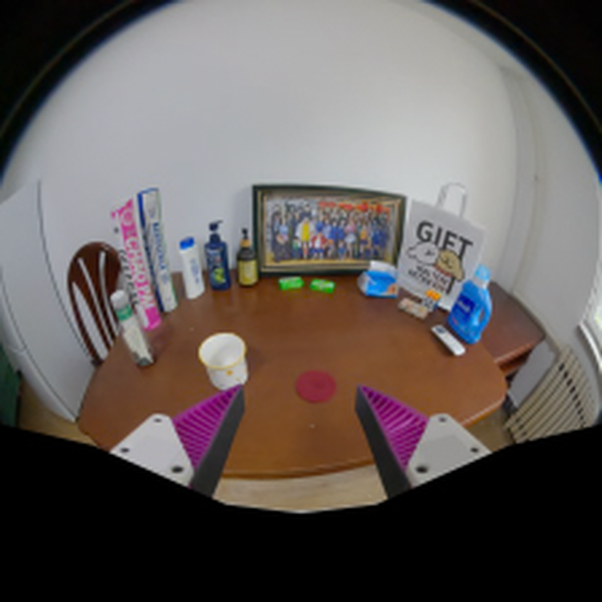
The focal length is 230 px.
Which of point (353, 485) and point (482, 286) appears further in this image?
point (353, 485)

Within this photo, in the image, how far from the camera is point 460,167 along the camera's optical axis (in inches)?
31.60

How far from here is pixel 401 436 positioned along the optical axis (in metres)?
0.083

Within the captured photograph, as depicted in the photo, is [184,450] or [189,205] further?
[189,205]

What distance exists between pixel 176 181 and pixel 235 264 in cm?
42.4

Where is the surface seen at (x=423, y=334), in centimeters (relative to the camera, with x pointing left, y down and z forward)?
(-36.7, 10.6, 64.3)

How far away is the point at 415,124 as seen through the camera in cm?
69.0

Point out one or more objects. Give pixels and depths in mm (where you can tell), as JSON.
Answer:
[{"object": "round wooden table", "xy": [350, 337], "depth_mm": 628}, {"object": "white paper cup", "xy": [224, 358]}, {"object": "wooden chair", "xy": [95, 291]}]

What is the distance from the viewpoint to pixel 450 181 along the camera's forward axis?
0.841m

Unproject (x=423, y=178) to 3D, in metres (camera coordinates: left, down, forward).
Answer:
(-0.532, -0.533, 0.831)

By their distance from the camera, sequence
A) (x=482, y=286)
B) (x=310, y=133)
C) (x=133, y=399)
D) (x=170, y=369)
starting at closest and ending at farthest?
(x=133, y=399), (x=170, y=369), (x=482, y=286), (x=310, y=133)

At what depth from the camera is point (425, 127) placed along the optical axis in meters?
0.694

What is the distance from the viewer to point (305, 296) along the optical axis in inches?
30.82

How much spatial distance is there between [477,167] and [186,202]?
1.387 metres

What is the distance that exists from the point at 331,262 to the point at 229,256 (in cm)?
41.0

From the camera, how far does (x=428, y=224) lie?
0.710m

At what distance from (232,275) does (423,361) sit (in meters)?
0.732

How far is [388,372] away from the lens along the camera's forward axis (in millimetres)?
526
